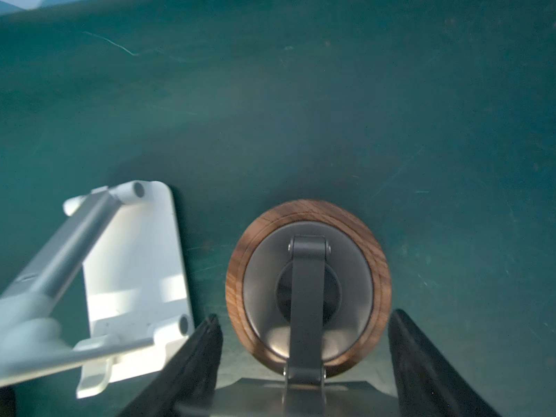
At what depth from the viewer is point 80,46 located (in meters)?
0.185

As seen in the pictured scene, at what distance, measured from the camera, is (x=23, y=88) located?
0.627 ft

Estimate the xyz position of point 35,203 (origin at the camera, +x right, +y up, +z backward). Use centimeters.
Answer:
(-17.2, 0.5, -18.5)

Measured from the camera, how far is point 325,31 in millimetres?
156

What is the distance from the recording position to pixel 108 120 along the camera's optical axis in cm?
17.9

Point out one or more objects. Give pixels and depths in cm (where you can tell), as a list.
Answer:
- flat grey plate (252, 397)
- round wood-rimmed stand (303, 210): 13.5 cm

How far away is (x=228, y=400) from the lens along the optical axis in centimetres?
8.3

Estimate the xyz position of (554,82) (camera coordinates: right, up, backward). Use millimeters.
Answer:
(183, 78, -132)

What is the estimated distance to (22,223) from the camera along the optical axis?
18.6 cm

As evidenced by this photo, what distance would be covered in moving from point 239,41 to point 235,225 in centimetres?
12.4

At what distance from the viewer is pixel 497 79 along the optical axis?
0.138 meters

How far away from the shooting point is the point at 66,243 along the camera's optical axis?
0.121 meters

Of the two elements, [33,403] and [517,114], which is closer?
[517,114]

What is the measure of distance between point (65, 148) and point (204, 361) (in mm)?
191

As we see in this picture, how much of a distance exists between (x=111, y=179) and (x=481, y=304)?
25.6 centimetres

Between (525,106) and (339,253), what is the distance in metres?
0.154

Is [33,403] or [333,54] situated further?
[33,403]
